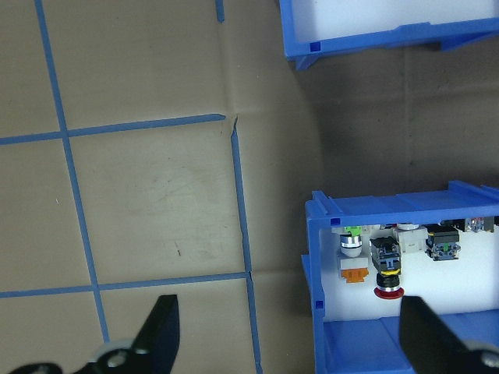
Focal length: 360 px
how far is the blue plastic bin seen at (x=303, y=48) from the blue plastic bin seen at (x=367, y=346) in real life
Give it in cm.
37.1 centimetres
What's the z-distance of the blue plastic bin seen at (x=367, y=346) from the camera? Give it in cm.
46.3 centimetres
